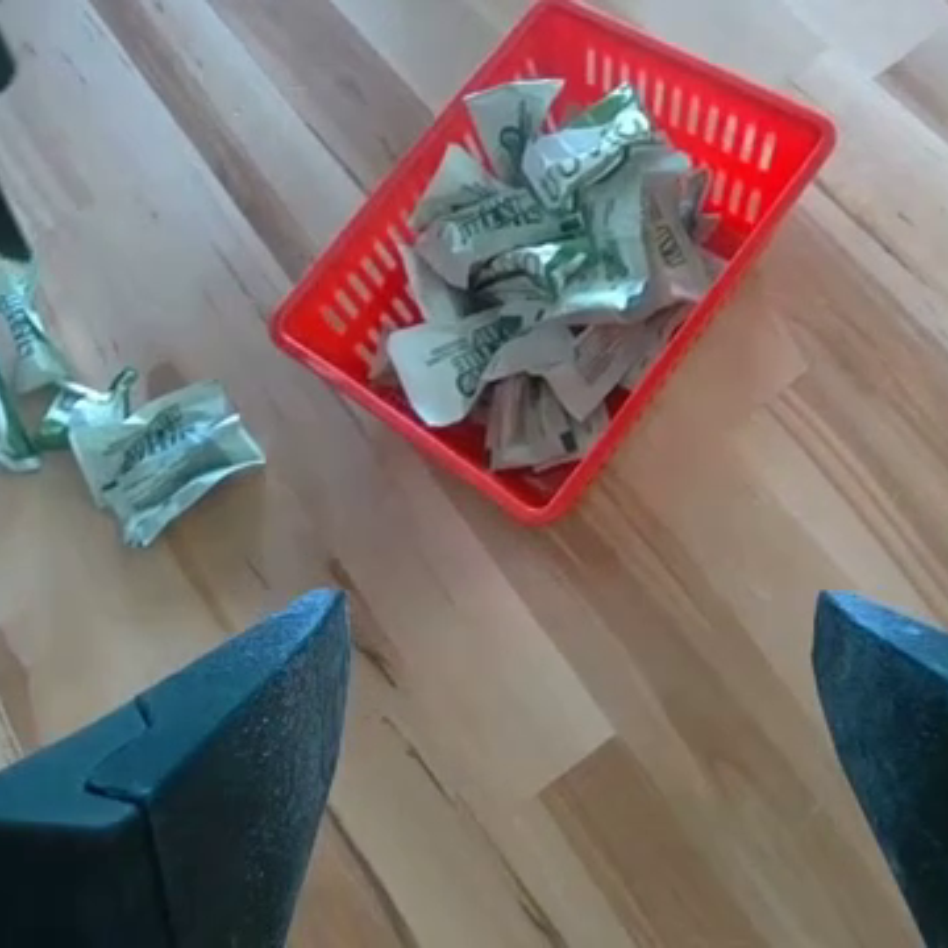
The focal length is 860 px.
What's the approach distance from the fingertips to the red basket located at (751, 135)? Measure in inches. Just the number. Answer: 8.0
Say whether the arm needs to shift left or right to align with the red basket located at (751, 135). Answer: right
